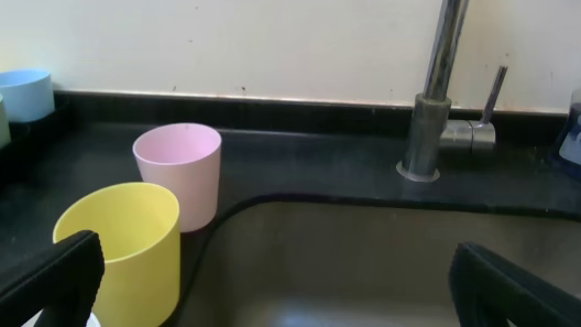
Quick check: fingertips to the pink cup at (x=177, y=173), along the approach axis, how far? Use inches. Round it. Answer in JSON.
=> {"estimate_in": 7}
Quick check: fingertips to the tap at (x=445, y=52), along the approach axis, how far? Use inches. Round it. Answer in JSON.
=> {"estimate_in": 11}
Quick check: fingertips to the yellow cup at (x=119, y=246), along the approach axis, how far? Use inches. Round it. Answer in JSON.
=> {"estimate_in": 4}
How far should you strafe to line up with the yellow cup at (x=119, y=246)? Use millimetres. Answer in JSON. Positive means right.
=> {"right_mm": -118}
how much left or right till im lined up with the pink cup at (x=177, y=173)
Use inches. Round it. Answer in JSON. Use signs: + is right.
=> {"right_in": -3}
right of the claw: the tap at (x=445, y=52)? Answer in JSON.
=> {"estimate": true}
